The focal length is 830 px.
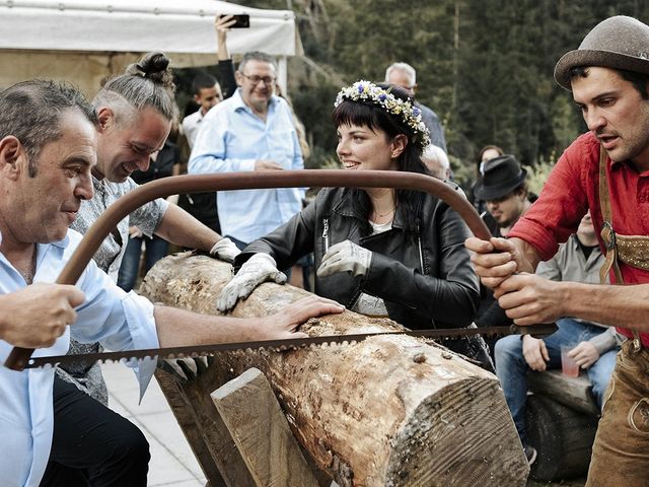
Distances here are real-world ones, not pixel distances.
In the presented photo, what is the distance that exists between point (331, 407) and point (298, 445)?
0.86ft

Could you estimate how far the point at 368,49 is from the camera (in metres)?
23.0

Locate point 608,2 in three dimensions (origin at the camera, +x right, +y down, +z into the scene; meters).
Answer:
(7.65, -6.47, 22.30)

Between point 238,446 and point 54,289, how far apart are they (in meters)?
0.81

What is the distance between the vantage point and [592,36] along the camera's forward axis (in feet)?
9.45

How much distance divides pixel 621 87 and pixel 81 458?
2.23 metres

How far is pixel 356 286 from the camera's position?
353 cm

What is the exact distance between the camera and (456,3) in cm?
2427

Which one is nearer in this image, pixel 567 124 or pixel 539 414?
pixel 539 414

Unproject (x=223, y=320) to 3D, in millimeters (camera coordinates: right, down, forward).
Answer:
(-341, 259, 2801)

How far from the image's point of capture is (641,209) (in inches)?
116

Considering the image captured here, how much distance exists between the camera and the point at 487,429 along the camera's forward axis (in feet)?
7.65

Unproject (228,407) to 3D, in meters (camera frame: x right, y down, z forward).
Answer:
(-0.29, 0.50, 2.51)

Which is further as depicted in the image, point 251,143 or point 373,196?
point 251,143

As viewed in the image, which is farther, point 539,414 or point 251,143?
point 251,143

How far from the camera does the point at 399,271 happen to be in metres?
3.25

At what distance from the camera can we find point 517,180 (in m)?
5.62

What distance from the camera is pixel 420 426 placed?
2.23 meters

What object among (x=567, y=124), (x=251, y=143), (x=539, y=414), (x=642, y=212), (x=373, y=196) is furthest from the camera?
(x=567, y=124)

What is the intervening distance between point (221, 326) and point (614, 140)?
4.83 ft

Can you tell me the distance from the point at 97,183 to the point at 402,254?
51.8 inches

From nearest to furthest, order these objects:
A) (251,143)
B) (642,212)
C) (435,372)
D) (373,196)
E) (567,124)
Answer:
1. (435,372)
2. (642,212)
3. (373,196)
4. (251,143)
5. (567,124)

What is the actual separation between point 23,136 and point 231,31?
225 inches
